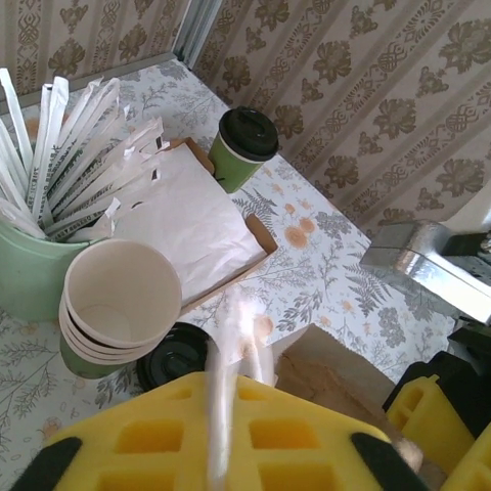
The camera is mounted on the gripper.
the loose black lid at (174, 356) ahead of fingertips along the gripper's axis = 0.269 m
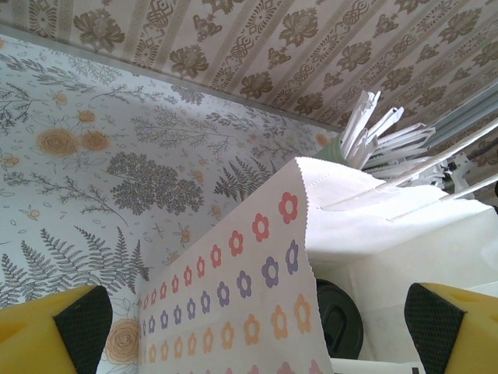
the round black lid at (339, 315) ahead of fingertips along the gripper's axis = 0.143 m
